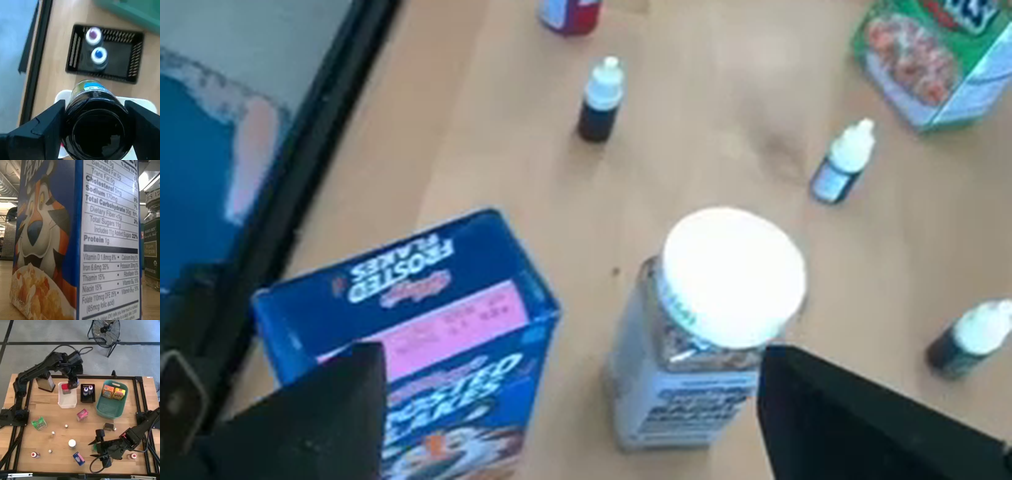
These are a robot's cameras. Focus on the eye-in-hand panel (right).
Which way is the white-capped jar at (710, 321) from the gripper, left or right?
right

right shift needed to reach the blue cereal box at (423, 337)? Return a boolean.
False

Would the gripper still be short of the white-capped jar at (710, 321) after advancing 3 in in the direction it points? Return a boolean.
True

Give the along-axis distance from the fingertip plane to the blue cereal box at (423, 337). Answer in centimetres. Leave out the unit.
8.7

